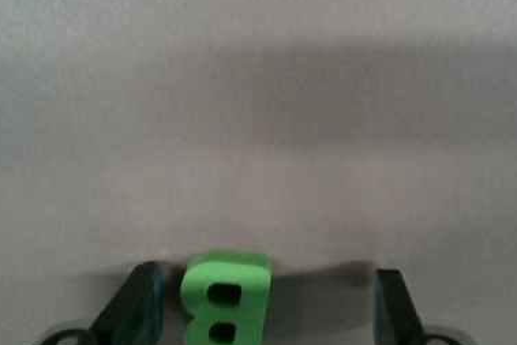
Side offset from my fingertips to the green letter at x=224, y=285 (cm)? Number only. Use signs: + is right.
-1.2
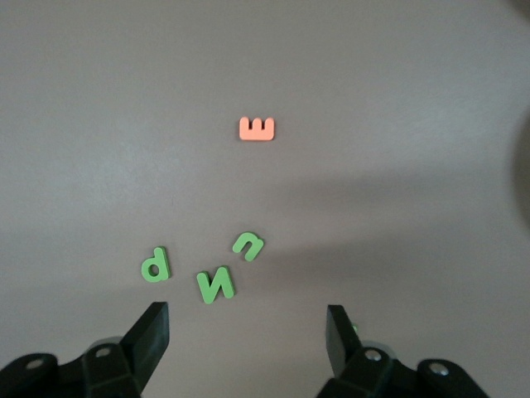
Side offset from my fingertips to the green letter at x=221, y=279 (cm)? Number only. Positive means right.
-3.4
